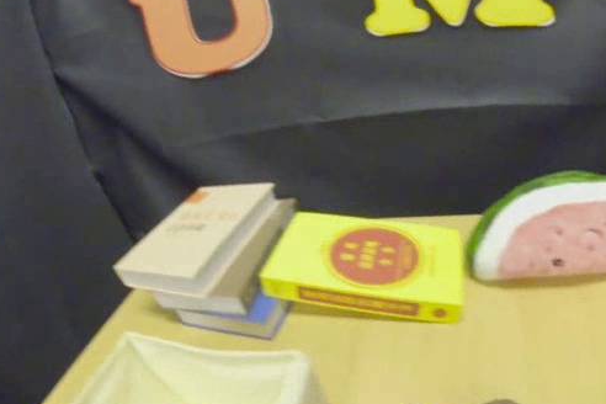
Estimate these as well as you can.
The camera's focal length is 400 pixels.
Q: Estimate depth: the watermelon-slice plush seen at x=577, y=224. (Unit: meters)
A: 0.442 m
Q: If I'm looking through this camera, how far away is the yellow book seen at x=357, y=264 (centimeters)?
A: 54.3 cm
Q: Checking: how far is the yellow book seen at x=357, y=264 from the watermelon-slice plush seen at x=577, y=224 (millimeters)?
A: 312 mm
